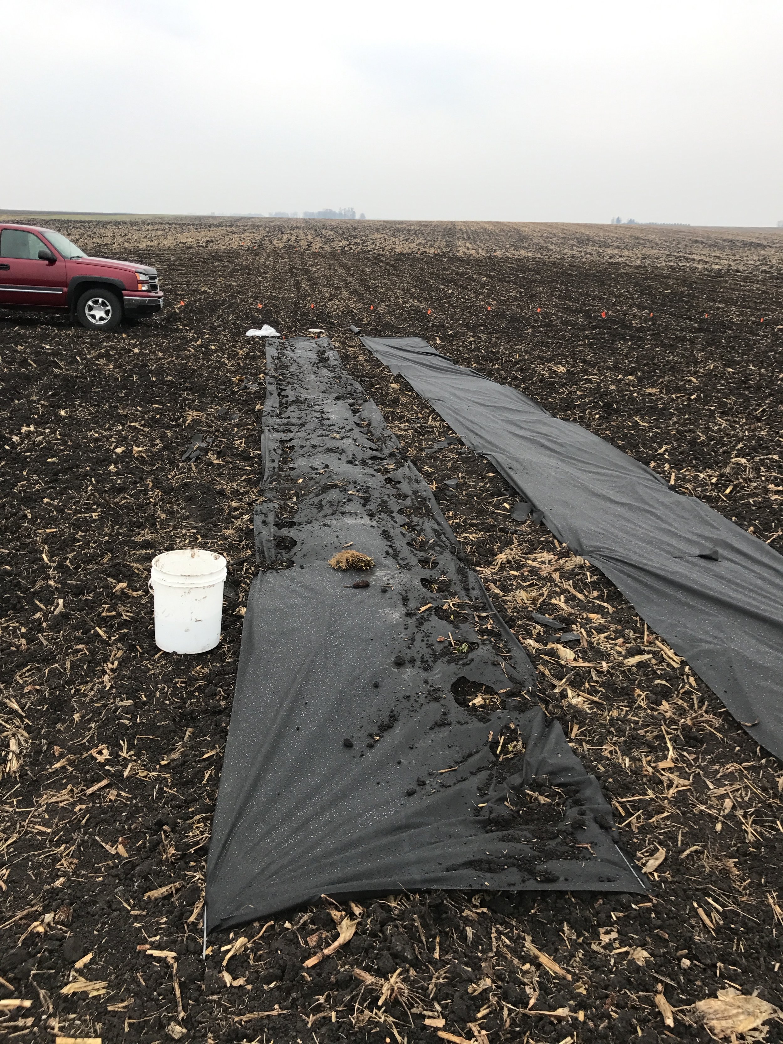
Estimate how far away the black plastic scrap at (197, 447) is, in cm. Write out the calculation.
Edges: (201, 433), (186, 462)
Physical size ≈ 33.3 cm
Apparent size = √((201 - 186)² + (462 - 433)²) = 33 px
Focal length ≈ 670 px
Distance from the camera = focal length × physical size / apparent size = 670 × 33.3 / 33 = 676.1 cm
